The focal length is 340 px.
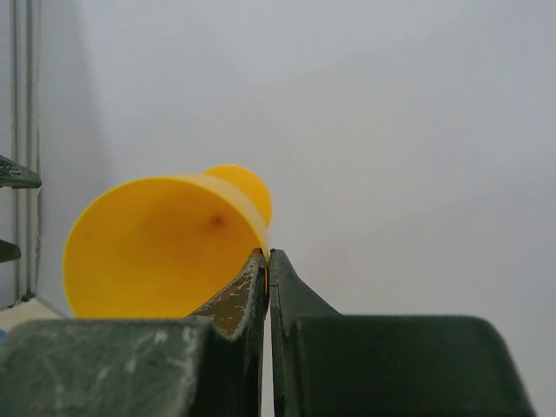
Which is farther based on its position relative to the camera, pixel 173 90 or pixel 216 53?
pixel 173 90

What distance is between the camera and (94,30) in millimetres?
537

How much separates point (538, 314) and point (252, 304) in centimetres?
39.2

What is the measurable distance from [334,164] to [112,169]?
0.40m

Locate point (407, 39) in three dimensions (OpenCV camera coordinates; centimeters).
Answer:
(13.8, -18.2, 35.7)

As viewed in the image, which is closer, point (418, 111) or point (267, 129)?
point (418, 111)

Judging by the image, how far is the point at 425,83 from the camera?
1.172 feet

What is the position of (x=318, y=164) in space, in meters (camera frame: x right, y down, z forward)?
(0.051, -0.058, 0.426)

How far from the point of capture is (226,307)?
0.09 meters

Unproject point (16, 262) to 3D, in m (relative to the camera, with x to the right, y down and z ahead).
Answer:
(-0.557, 0.110, 0.718)

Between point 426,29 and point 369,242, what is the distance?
0.787ft

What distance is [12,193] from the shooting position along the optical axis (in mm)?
664

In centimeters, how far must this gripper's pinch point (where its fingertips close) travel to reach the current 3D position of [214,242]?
6.7

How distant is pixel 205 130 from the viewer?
19.26 inches

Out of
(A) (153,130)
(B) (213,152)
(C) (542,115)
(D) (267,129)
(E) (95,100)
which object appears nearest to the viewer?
(C) (542,115)

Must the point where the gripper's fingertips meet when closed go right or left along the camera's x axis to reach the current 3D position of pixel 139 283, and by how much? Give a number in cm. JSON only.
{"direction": "left", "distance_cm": 6.5}

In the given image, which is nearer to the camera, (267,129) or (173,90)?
(267,129)

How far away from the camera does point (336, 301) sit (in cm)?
45.4

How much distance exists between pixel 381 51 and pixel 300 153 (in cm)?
14.7

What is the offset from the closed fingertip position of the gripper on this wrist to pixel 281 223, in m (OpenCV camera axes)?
(0.009, -0.003, 0.317)

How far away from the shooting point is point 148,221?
175 mm

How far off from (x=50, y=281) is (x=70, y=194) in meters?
0.23

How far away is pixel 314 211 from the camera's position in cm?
44.2

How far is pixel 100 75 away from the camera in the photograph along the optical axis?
0.55 m

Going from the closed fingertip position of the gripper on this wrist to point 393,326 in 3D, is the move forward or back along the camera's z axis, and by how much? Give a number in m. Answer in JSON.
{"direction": "back", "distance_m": 0.115}

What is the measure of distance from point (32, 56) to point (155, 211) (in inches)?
24.46

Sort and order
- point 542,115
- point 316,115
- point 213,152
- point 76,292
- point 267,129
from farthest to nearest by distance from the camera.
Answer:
point 213,152 > point 267,129 > point 316,115 > point 542,115 > point 76,292
